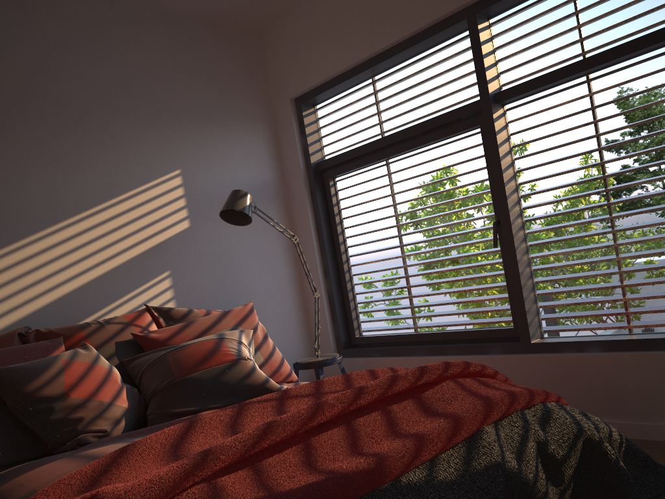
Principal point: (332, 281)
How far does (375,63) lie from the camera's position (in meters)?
3.67

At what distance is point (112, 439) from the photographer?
2.17 m

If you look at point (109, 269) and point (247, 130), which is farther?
point (247, 130)

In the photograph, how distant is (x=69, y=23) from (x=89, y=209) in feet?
3.60

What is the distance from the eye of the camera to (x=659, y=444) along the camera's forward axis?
104 inches

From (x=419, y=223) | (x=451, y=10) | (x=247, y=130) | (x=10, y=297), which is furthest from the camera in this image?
(x=247, y=130)

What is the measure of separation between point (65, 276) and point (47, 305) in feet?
0.60

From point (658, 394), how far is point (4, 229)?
3329 mm

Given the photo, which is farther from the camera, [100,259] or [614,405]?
[100,259]

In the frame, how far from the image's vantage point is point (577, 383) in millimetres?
2943

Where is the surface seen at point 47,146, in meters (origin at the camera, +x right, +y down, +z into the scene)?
(-1.57, -0.74, 3.18)

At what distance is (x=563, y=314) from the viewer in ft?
10.3

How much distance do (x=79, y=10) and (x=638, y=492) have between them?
374 centimetres

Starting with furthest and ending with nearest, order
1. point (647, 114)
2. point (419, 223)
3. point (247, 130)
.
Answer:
point (247, 130)
point (419, 223)
point (647, 114)

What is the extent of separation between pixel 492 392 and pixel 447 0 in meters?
2.27

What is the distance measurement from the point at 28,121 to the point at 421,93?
2.28 metres

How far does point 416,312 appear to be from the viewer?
3.84 m

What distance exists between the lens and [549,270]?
3151 mm

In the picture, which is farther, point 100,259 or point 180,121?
point 180,121

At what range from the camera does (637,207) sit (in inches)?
110

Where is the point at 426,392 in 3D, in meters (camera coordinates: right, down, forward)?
(0.34, 0.40, 2.08)

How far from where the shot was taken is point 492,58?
10.5ft

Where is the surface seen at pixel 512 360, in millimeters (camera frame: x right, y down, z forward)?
(998, 438, 3186)
